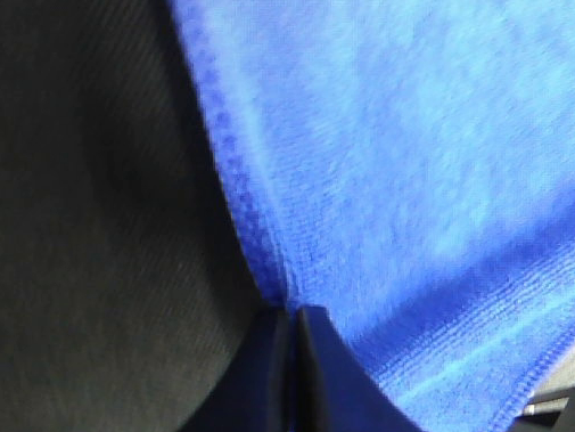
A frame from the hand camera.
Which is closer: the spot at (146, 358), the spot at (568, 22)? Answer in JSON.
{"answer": "spot at (146, 358)"}

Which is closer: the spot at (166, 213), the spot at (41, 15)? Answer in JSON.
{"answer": "spot at (41, 15)"}

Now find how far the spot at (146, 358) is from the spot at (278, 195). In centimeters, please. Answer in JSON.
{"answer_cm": 5.7}

